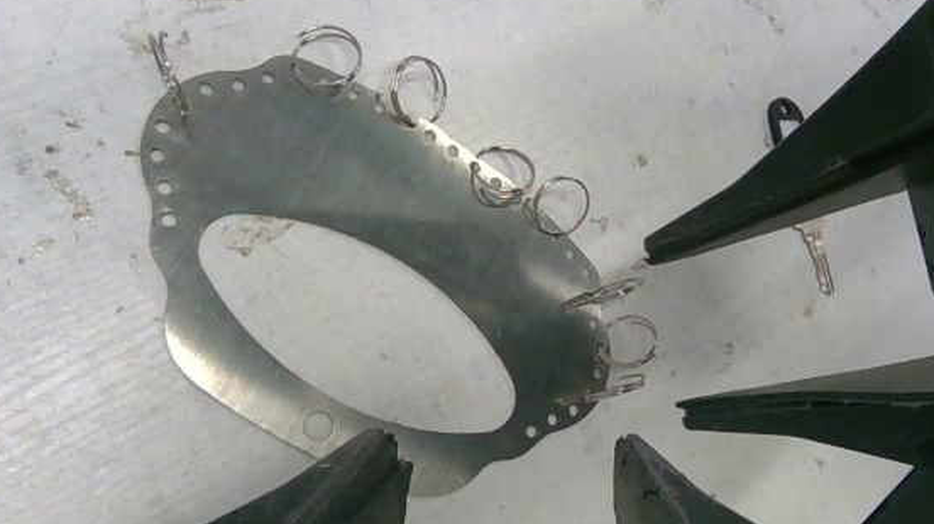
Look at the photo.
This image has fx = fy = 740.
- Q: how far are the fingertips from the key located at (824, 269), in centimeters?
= 25.4
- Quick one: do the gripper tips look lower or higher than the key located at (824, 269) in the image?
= lower
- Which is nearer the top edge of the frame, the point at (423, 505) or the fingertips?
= the fingertips
